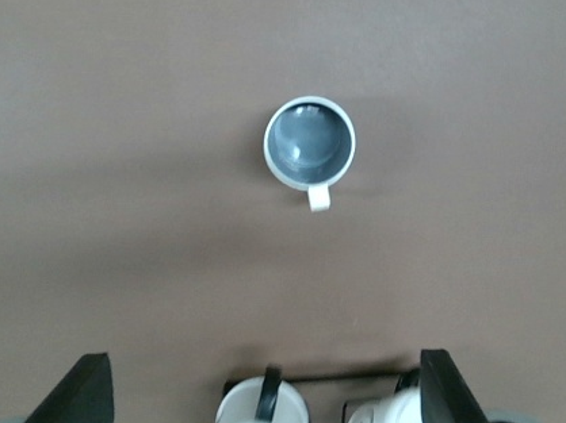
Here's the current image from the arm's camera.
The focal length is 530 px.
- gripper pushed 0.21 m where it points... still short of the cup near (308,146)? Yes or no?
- yes
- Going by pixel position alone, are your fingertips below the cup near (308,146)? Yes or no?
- Yes.
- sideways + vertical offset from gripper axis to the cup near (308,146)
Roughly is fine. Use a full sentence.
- Aligning the claw with the cup near (308,146) in the end effector's frame takes 2 cm to the right and 4 cm up.
